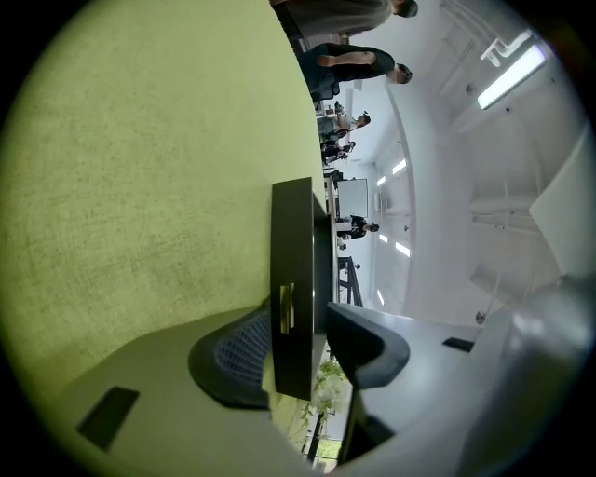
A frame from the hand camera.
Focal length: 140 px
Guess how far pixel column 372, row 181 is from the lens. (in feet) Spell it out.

Fourteen feet

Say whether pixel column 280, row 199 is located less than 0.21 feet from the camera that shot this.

Nope

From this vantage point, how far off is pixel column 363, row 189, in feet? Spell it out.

Eleven feet

